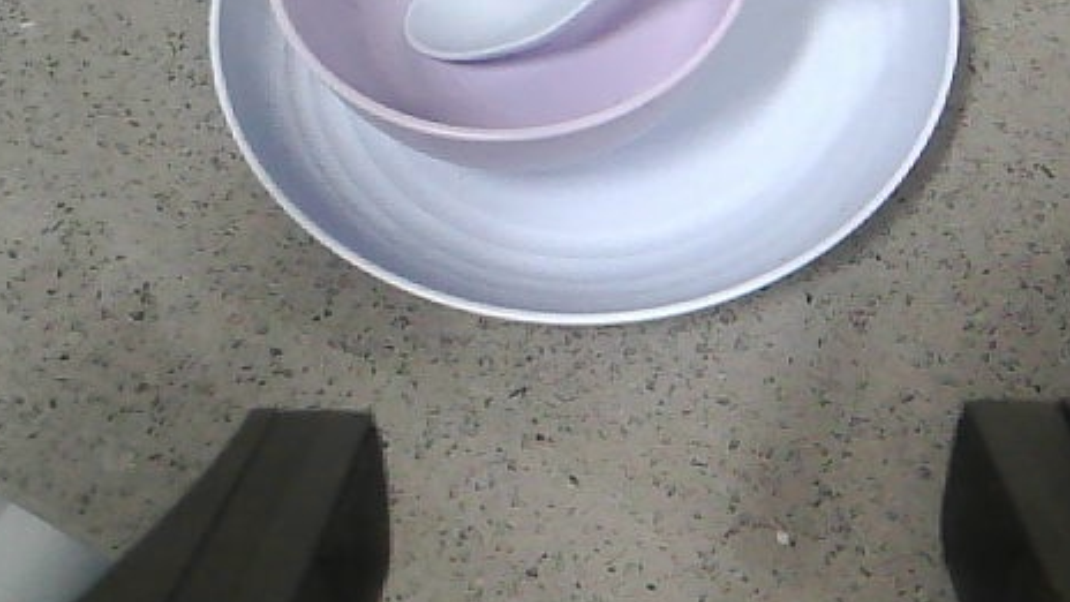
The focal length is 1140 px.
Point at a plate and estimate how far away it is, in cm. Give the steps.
Pixel: (796, 128)
Opposite edges: (213, 28), (958, 28)
Span in the image = 958 - 213 = 745 px
Real span ≈ 22.1 cm
Distance from the camera = focal length · real span / span in the image = 1140 · 22.1 / 745 = 33.8 cm
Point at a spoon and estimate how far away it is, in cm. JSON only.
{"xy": [490, 10], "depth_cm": 36.4}
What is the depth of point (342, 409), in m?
0.308
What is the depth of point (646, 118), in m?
0.302
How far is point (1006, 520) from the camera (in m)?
0.098
